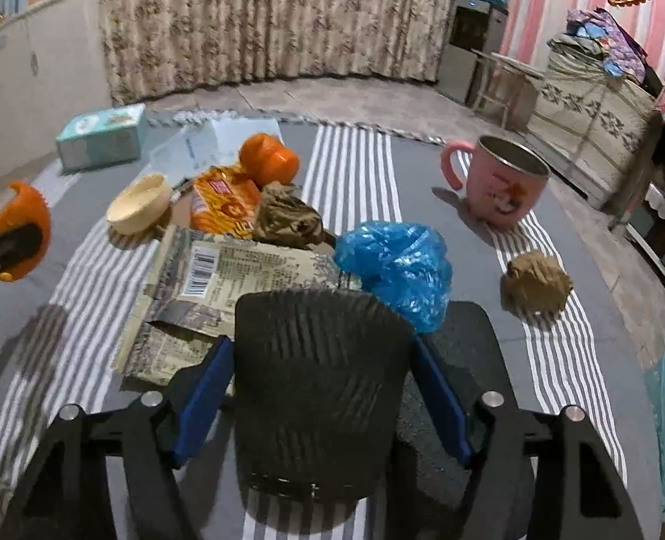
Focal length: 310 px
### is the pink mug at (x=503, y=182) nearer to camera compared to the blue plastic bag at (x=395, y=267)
no

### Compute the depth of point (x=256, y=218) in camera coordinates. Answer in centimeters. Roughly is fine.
about 18 cm

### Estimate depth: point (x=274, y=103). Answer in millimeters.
about 1658 mm

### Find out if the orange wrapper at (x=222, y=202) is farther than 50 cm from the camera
no

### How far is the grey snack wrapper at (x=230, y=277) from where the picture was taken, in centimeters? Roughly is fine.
about 17 cm

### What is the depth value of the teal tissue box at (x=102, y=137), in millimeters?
about 247 mm

